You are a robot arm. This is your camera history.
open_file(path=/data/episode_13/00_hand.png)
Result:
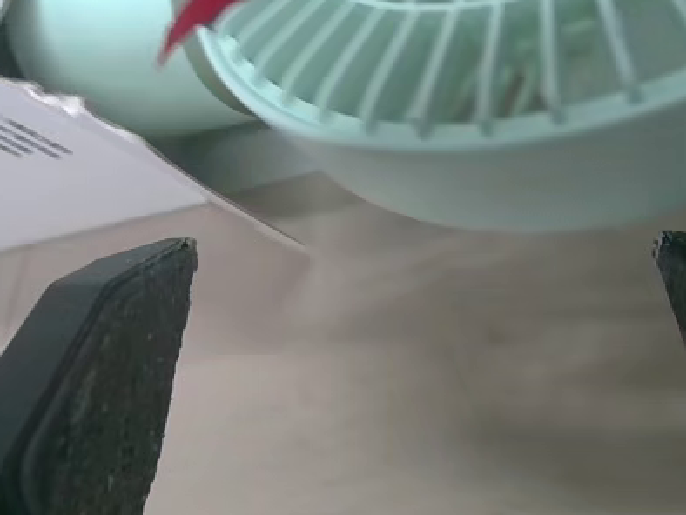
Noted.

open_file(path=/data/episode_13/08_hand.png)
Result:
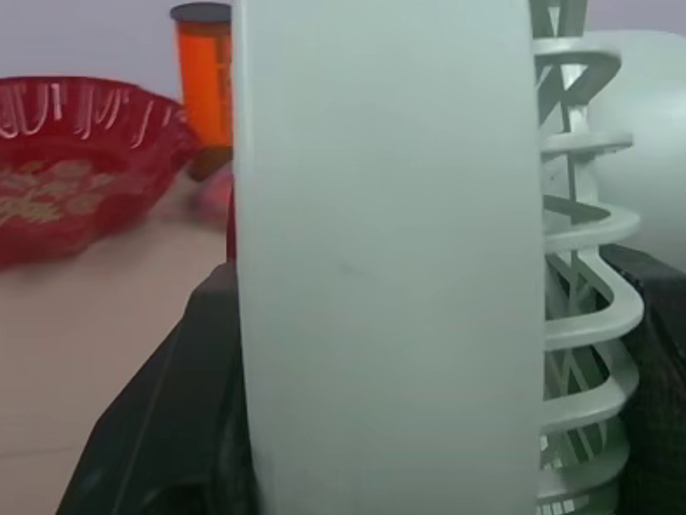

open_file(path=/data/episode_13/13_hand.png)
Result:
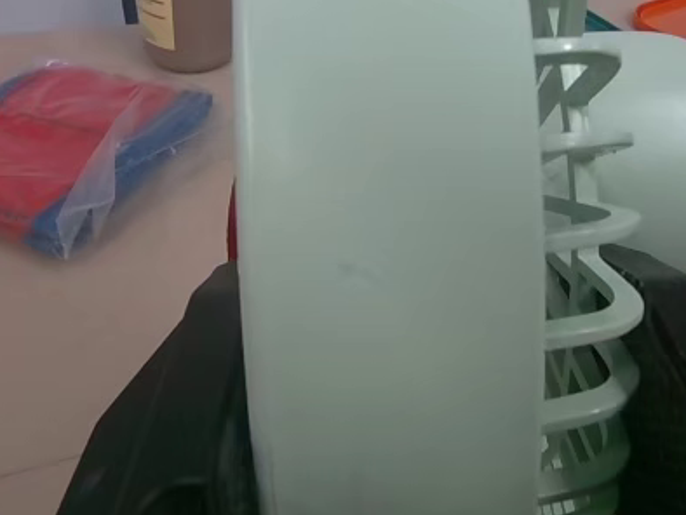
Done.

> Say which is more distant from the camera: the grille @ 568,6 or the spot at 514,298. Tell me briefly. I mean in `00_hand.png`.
The farther one is the spot at 514,298.
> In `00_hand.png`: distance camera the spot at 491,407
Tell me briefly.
About 0.140 metres.
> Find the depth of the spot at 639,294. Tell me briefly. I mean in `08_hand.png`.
Roughly 0.071 metres from the viewpoint.
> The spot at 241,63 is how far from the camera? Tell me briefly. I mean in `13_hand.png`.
Close to 0.059 metres.
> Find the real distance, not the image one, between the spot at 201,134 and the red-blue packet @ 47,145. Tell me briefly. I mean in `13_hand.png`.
Around 0.101 metres, point to point.
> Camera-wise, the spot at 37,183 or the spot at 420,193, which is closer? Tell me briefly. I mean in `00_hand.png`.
I'd say the spot at 420,193.
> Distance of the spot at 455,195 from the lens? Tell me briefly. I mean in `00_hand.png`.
Roughly 0.089 metres from the viewpoint.
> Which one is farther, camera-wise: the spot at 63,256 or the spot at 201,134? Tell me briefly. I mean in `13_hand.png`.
The spot at 201,134 sits farther back.
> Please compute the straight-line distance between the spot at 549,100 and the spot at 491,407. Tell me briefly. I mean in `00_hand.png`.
0.079 metres or so.
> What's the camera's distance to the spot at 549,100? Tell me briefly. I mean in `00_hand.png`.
It's about 0.078 metres away.
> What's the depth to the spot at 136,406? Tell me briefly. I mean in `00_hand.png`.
I'd say 0.079 metres.
